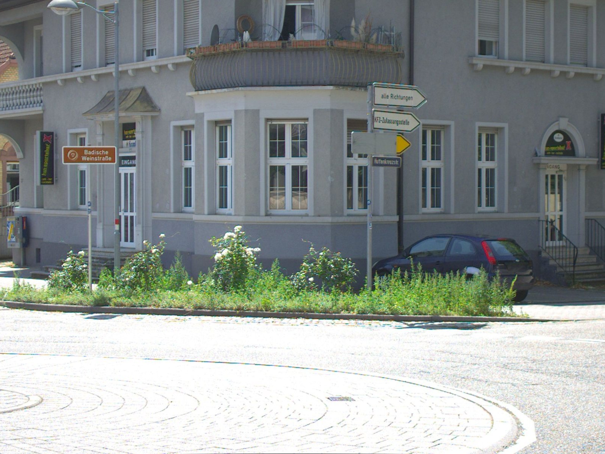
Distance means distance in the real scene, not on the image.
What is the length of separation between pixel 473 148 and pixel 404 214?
11.4 ft

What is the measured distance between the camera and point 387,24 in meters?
31.1

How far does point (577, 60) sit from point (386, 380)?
24.4m

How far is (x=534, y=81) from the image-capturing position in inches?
1352

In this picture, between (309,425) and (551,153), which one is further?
(551,153)

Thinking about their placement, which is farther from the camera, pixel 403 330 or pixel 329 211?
pixel 329 211

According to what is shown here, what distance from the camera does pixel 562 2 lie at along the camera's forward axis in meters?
35.0

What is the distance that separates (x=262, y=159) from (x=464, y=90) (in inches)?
242

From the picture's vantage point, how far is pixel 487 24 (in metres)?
33.2

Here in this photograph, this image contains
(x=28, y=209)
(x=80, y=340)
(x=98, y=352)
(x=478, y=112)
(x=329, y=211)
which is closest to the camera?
(x=98, y=352)

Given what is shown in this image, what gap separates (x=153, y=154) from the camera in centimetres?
3410

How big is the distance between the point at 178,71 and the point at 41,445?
2588cm

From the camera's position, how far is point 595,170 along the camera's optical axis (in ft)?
118

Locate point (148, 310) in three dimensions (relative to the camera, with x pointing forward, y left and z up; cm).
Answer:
(2179, 260, -139)

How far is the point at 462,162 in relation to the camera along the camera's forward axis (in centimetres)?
3283

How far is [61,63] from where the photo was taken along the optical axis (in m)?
38.6

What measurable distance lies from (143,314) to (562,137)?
16.9m

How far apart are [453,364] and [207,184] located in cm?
1905

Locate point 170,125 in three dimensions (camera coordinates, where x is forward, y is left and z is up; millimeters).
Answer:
(33889, 3462, 2649)

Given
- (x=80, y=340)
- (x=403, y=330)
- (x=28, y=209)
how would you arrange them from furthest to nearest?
1. (x=28, y=209)
2. (x=403, y=330)
3. (x=80, y=340)

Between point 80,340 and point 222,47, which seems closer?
point 80,340

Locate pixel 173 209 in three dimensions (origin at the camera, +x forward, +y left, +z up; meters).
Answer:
(33.77, 3.36, 0.46)

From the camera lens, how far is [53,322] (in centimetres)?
1997
